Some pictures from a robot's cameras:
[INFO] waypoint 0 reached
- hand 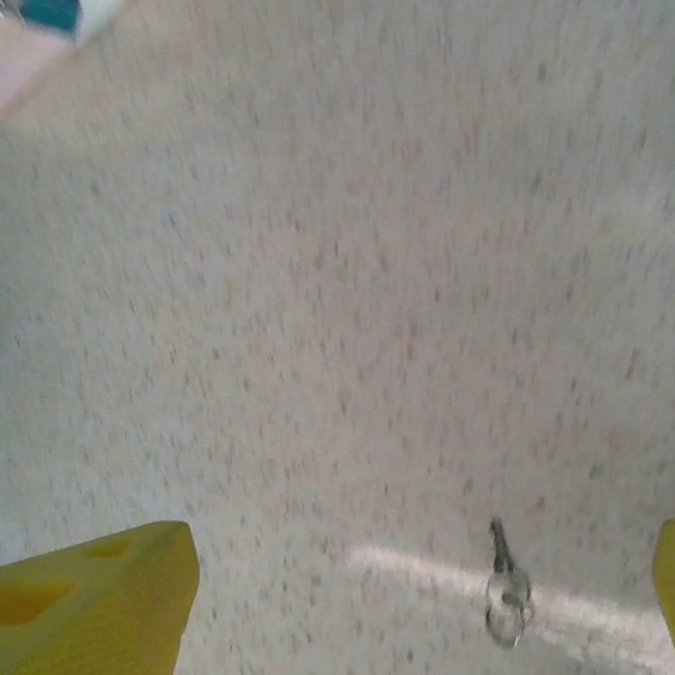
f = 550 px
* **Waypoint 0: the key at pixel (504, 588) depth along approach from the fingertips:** 0.06 metres
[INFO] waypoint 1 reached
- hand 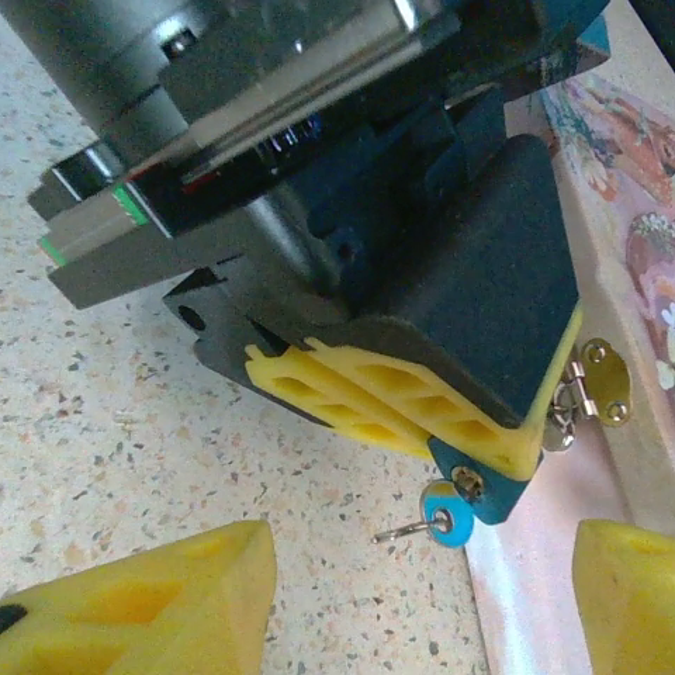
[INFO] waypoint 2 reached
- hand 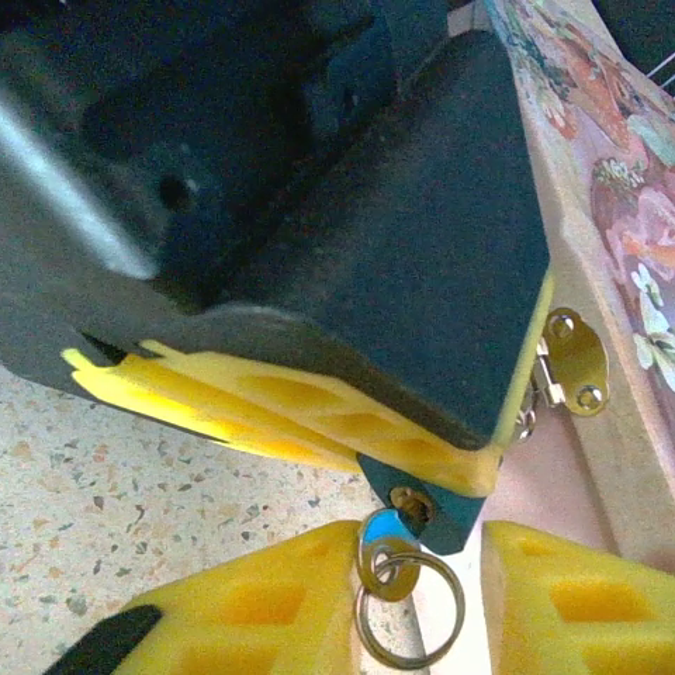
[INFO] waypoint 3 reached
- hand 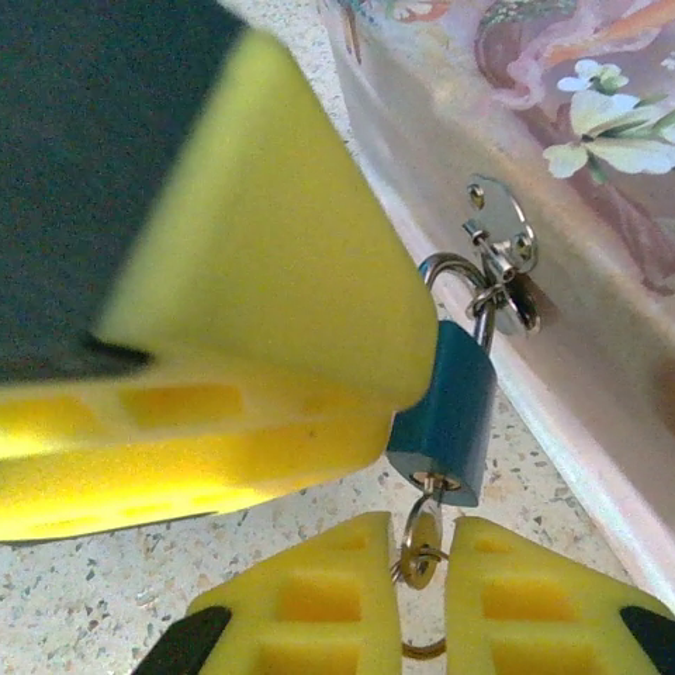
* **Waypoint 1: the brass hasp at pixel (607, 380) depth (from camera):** 0.14 metres
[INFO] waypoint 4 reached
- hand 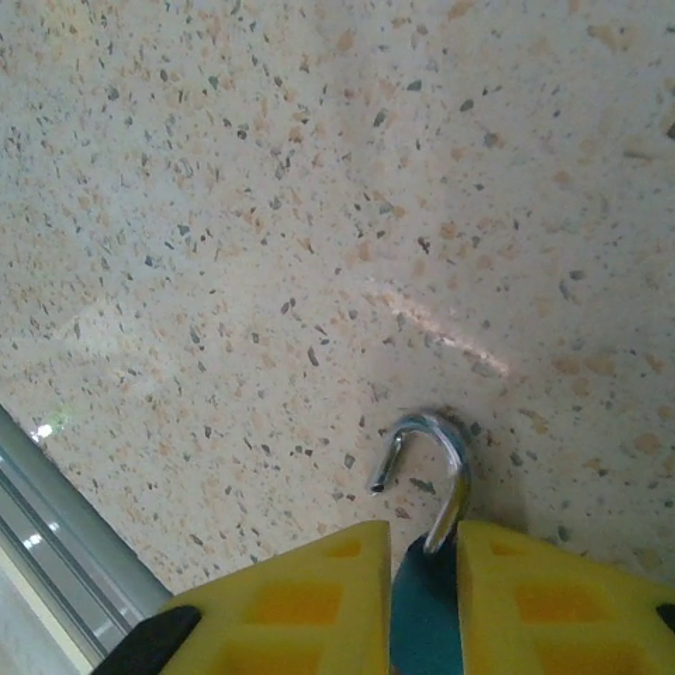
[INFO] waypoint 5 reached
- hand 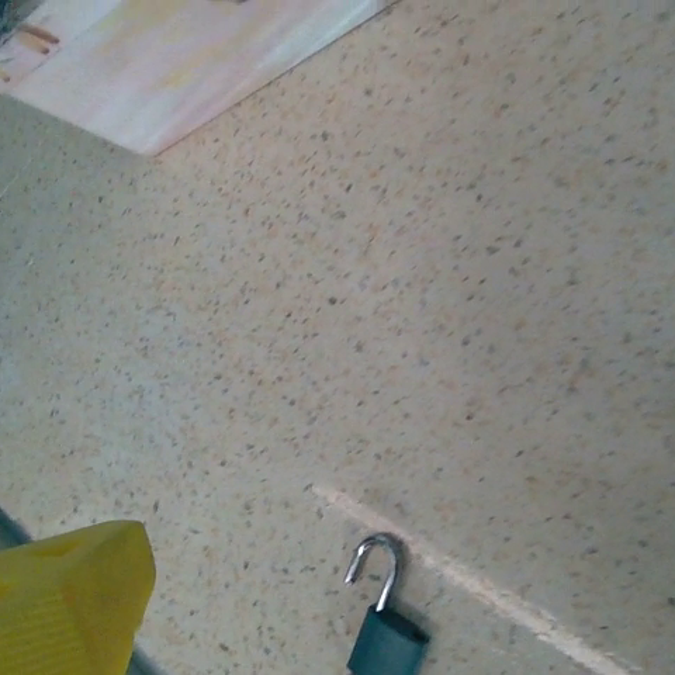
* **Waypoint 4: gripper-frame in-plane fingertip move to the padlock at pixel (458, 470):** 0.01 metres to the right, 0.01 metres up
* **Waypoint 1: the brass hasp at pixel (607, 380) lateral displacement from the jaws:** 0.05 metres to the right
